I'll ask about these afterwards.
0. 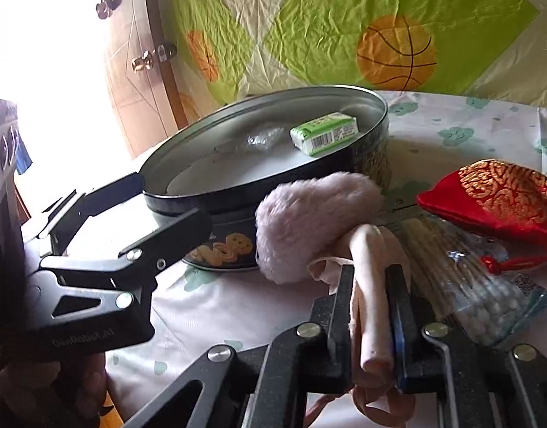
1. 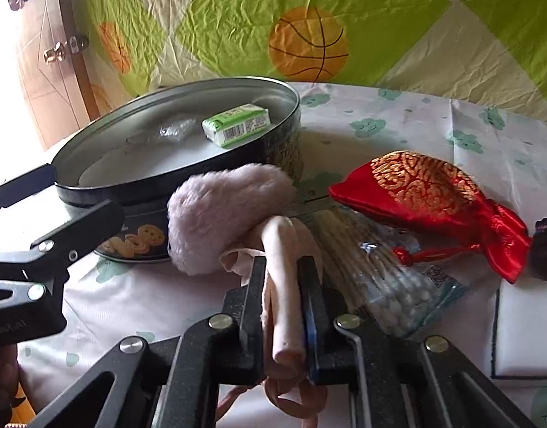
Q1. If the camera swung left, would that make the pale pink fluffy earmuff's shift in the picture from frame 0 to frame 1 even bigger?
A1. No.

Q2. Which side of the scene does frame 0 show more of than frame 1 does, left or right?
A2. Left.

